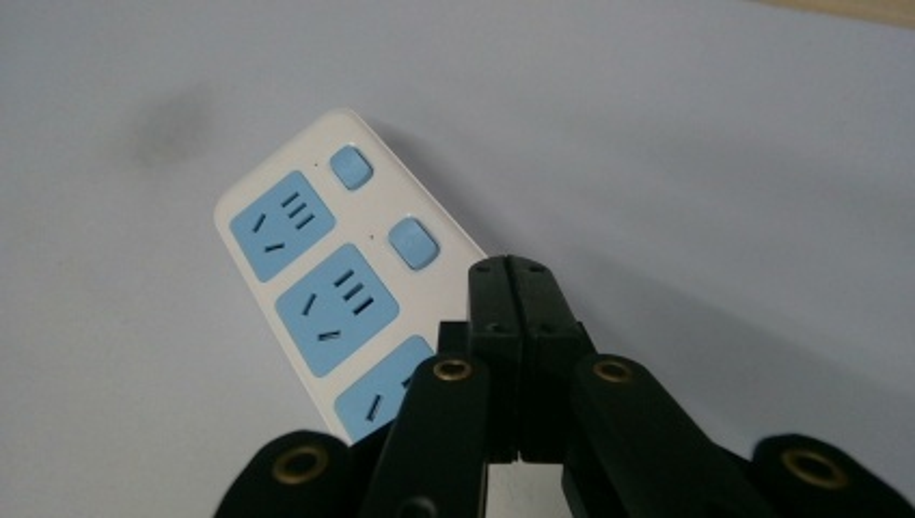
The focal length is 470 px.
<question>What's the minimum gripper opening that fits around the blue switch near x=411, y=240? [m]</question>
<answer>about 0.012m</answer>
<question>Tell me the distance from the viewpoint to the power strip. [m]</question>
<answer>about 0.159m</answer>
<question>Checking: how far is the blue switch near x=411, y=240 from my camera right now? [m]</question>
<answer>about 0.154m</answer>
